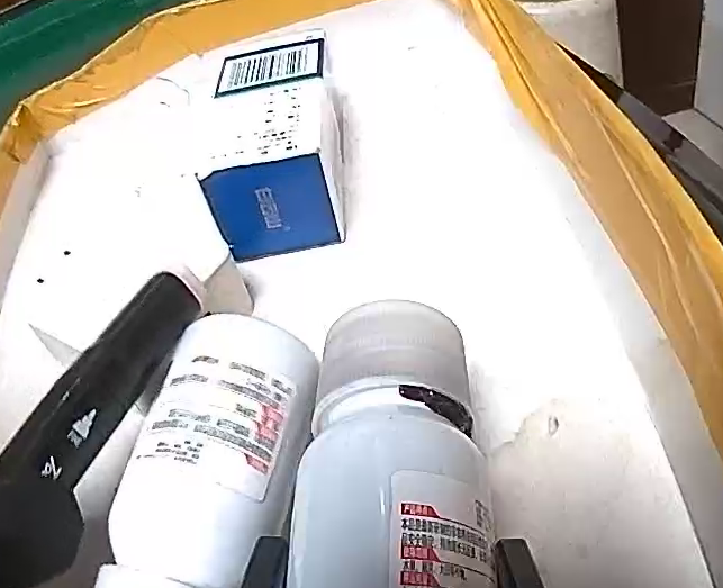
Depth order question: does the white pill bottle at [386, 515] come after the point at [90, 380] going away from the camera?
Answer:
No
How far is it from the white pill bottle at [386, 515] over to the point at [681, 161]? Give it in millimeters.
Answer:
I'd say 182 millimeters.
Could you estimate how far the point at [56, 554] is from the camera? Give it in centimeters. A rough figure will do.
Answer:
About 12 centimeters.
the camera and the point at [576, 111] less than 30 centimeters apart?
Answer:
Yes
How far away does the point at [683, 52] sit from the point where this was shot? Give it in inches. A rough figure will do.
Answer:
Looks like 58 inches.
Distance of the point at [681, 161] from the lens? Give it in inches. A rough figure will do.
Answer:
Roughly 9 inches.
